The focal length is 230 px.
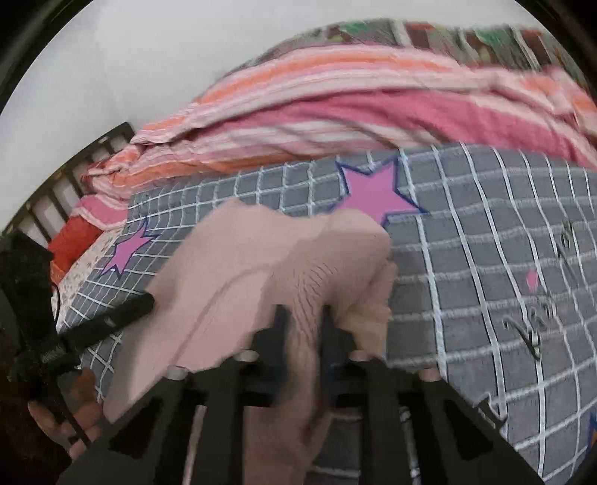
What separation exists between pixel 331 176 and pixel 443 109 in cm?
18.1

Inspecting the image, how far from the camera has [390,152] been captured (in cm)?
25.9

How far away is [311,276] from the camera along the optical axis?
114 millimetres

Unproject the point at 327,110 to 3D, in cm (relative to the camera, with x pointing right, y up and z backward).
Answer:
(3.3, 19.7, -27.1)

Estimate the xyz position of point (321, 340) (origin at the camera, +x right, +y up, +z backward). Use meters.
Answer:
(0.007, -0.033, -0.084)

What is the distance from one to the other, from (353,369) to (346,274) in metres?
0.059

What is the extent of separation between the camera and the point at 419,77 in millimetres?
204

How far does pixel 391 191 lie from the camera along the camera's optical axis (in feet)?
0.819

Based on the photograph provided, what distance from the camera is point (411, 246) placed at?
208 mm

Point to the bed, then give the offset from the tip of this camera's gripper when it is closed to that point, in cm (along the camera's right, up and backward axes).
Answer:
(460, 224), offset (16.2, 6.8, -6.8)

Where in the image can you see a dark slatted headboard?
[56, 194]

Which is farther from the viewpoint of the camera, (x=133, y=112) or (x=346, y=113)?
(x=133, y=112)

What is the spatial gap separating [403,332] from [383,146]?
0.240 meters

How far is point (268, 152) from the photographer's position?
34.0 cm

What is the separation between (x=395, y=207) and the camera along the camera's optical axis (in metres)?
0.240

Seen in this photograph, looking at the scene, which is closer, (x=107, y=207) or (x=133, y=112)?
(x=107, y=207)

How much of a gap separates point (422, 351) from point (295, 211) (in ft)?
0.725

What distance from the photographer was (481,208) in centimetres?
18.9

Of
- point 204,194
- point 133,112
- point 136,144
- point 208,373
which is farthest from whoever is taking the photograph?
point 133,112

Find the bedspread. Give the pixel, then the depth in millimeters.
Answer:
[377, 194], 257 millimeters
